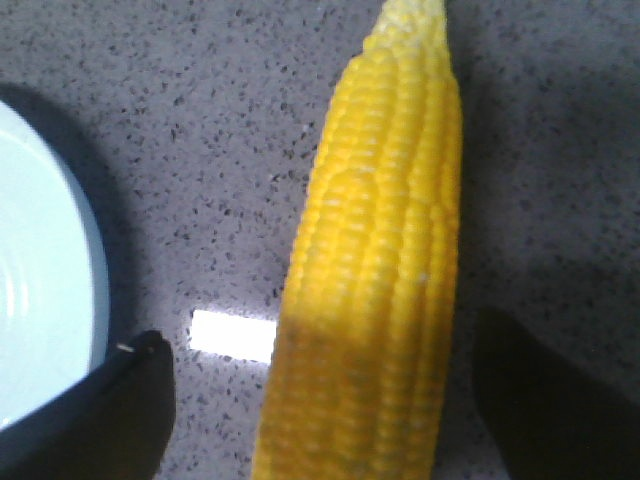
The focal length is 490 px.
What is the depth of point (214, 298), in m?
0.182
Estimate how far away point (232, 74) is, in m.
0.188
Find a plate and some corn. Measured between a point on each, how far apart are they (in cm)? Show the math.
Plate: pixel (54, 285), depth: about 19.0 cm
Corn: pixel (354, 397), depth: about 11.8 cm
Offset across the image: about 11.1 cm
Depth offset = 19.0 - 11.8 = 7.2 cm
Straight-line distance = sqrt(offset across the image^2 + depth offset^2) = sqrt(11.1^2 + 7.2^2) = 13.2 cm
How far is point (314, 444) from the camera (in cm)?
11.9
